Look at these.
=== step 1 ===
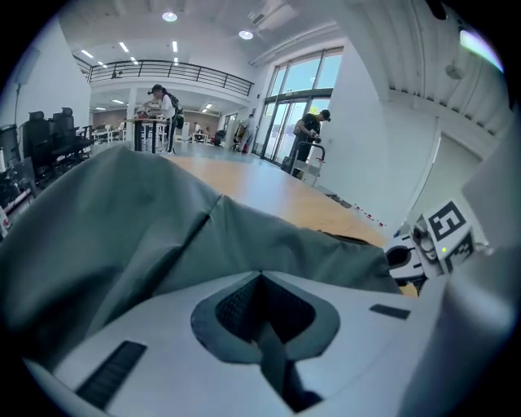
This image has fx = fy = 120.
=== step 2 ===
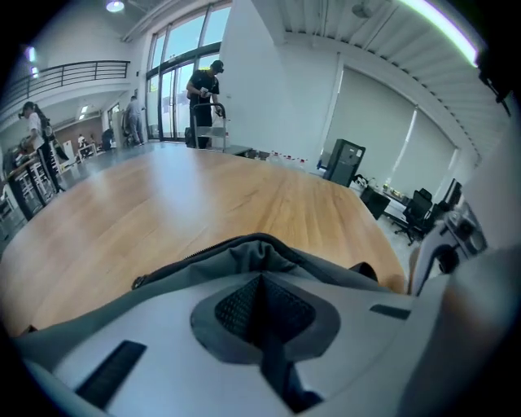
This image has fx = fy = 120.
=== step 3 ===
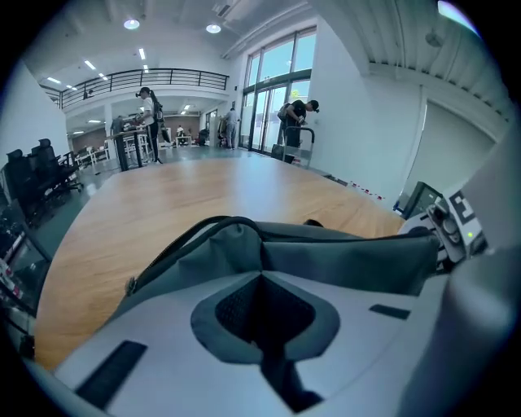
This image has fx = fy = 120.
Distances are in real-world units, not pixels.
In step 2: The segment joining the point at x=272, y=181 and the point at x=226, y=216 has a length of 0.20m.
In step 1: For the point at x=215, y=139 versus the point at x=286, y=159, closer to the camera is the point at x=286, y=159.
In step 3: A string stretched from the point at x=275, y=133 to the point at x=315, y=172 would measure 2.33m.
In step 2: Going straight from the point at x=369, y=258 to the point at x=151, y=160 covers 0.76m.
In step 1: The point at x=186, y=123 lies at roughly 5.36m from the camera.
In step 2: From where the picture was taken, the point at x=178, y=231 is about 0.17m away.
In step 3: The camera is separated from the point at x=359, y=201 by 0.41m.
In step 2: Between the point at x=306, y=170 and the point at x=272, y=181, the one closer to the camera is the point at x=272, y=181.
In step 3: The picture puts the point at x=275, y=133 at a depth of 3.65m.
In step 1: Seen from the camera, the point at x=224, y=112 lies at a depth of 5.58m.
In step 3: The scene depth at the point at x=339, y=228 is 0.24m.
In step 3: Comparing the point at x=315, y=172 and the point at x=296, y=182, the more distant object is the point at x=315, y=172.
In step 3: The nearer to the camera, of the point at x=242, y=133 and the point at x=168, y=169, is the point at x=168, y=169.
